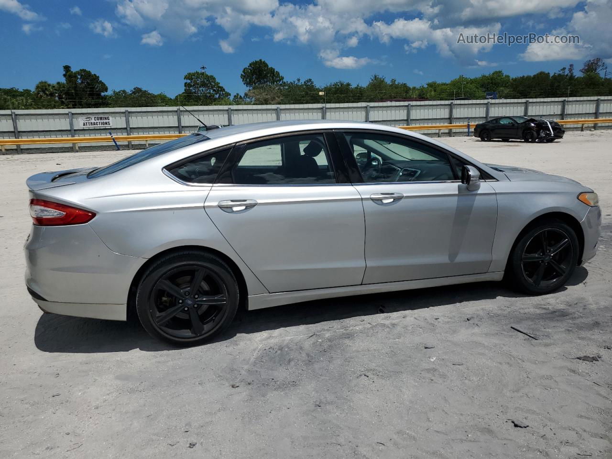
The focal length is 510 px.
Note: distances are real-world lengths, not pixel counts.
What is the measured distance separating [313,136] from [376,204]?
0.74 metres

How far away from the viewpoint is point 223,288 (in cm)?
378

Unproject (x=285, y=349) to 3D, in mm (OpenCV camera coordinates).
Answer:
(-155, 896, 3795)

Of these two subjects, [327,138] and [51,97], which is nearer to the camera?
[327,138]

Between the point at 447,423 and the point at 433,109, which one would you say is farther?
the point at 433,109

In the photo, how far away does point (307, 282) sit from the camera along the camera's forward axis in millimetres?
4008

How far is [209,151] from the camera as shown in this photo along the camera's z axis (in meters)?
3.83

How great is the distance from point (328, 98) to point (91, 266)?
123 ft

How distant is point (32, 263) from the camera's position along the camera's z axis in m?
3.62

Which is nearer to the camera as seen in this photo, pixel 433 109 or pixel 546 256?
pixel 546 256

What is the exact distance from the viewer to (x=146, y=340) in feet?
13.2

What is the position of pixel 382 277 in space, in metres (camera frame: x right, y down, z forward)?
(0.63, 0.40, 4.20)

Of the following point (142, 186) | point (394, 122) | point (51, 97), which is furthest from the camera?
point (51, 97)

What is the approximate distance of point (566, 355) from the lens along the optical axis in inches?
141

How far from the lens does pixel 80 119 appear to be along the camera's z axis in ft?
94.6

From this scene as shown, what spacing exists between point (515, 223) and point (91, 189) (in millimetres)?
3440

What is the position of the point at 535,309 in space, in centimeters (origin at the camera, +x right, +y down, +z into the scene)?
(199, 70, 442)

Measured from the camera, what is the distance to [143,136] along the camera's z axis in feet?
91.0

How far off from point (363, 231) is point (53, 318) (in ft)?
9.30

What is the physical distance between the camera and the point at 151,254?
141 inches

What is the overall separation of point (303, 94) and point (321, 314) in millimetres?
38146

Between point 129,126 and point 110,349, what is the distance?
28063 millimetres

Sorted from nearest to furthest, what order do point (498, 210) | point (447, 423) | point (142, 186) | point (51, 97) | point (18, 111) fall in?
point (447, 423)
point (142, 186)
point (498, 210)
point (18, 111)
point (51, 97)
